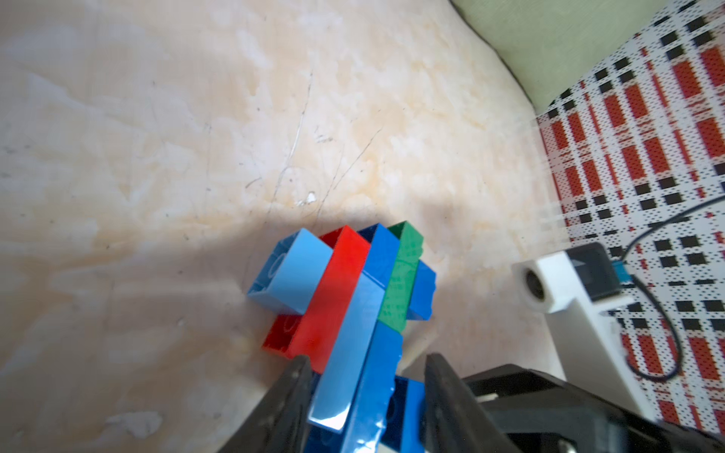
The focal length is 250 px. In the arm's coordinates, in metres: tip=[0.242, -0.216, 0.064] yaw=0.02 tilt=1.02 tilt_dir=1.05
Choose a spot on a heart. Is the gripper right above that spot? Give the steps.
Heart: pixel (353, 298)
Going straight down, the gripper lands at: (332, 361)
Gap right in the image ≈ 0.011 m
Gap up in the image ≈ 0.026 m
Image right, in the arm's axes = (cos(yaw), sin(yaw)) = (cos(0.02), sin(0.02)) = (1.000, 0.020)
Image up, in the arm's axes = (-sin(yaw), cos(yaw)) = (-0.020, 1.000)
Move = gap right · image right + gap up · image up = 0.011 · (1.000, 0.020) + 0.026 · (-0.020, 1.000) = (0.010, 0.026) m
Target = tip + move = (0.242, -0.216) + (0.010, 0.026) = (0.252, -0.190) m
Length of the move = √(0.010² + 0.026²) = 0.028 m
Lined up (within 0.02 m)? 0.028 ≥ 0.02, so no
